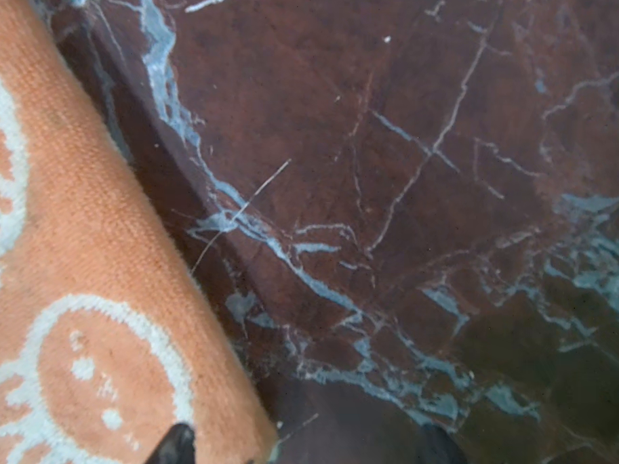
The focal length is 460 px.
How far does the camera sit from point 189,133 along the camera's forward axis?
0.124 m

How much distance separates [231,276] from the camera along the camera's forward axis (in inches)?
5.23

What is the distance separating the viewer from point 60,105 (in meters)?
0.107

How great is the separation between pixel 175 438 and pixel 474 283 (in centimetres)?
8.9

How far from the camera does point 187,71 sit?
12.0cm

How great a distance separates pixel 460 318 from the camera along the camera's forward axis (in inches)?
5.47

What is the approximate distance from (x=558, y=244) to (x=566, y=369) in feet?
0.119

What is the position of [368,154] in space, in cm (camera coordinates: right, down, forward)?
(1.6, -2.1, 12.8)

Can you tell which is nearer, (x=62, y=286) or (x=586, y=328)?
(x=62, y=286)

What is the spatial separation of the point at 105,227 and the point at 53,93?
0.033 metres

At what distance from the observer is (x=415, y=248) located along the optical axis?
0.439 ft

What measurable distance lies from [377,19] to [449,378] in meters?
0.100

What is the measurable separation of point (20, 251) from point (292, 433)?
0.090m

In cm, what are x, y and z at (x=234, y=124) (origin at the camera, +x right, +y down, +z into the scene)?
(-2.1, -2.8, 12.4)

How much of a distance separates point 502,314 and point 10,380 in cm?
13.9

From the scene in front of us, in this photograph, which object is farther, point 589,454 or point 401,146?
point 589,454

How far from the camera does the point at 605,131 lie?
13.1 cm

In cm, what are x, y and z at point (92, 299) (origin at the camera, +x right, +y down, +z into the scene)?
(-5.5, 1.5, 11.7)

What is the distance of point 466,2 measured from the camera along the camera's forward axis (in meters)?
0.121

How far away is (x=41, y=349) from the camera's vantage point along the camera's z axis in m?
0.124

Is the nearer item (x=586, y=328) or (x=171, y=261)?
(x=171, y=261)
